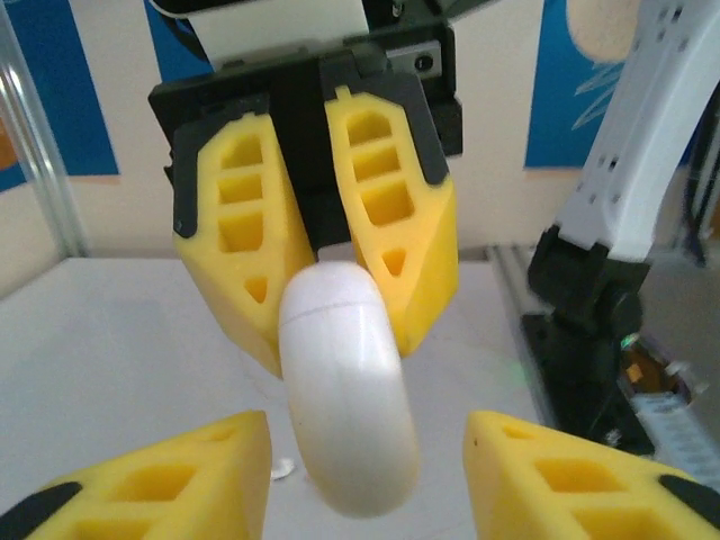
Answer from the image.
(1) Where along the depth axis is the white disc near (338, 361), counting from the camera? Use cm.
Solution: Approx. 6.8 centimeters.
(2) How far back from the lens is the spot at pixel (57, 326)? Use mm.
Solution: Approx. 567 millimeters.
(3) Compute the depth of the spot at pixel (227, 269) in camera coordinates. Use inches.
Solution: Approx. 3.7 inches.
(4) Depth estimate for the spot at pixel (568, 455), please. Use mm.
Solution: Approx. 69 millimeters.
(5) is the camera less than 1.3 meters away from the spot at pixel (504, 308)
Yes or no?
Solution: Yes.
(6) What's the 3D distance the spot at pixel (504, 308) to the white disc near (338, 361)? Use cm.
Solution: Approx. 52.1 centimeters.
